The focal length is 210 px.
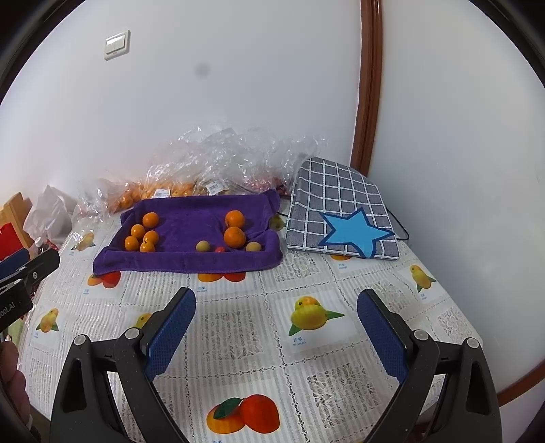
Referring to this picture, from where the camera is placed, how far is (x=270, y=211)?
442mm

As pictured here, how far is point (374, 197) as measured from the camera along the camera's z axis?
0.501 m

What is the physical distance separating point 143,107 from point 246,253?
21.58 inches

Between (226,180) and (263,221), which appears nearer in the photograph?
(263,221)

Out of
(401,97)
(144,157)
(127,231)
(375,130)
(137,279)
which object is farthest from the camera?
(375,130)

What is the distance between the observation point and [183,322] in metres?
0.093

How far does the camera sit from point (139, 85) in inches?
15.97

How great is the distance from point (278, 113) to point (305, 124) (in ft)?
0.317

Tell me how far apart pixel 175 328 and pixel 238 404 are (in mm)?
177

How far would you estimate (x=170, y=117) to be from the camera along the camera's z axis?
49.7cm

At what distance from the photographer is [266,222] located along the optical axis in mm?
413

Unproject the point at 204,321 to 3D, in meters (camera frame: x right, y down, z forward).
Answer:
(-0.101, 0.127, 0.266)

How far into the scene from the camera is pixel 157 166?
1.720 feet

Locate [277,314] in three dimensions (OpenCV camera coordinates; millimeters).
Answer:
(2, 118, 286)

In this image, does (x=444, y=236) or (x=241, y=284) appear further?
(x=444, y=236)

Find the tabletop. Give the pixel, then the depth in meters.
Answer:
(238,340), 0.246 meters

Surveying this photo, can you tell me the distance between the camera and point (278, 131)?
604 millimetres
